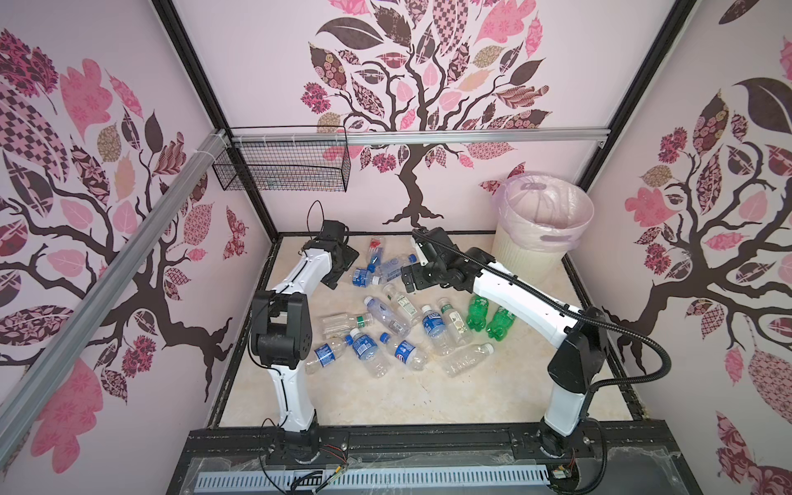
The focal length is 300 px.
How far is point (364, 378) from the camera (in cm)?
86.3
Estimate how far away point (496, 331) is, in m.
0.90
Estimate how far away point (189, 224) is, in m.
0.79
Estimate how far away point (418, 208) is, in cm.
119.6
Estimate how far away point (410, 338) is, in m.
0.94
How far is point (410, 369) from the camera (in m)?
0.88
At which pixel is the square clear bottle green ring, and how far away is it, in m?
(336, 325), 0.953 m
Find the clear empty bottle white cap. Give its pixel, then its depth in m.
(453, 364), 0.881 m
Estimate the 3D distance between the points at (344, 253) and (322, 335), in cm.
25.4
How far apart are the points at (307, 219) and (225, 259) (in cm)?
30.2
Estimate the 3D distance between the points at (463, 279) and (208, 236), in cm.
73.7
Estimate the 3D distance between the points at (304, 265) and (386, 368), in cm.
40.7
